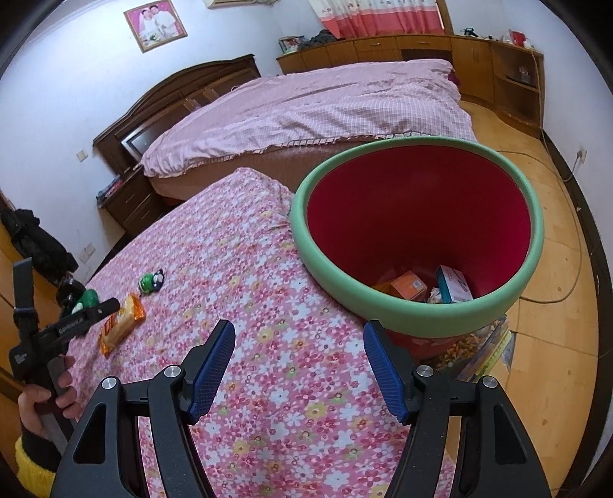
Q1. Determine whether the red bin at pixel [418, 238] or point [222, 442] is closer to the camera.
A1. point [222, 442]

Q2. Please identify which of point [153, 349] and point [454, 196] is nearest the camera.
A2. point [153, 349]

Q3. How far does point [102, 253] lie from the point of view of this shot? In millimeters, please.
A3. roughly 1506 millimetres

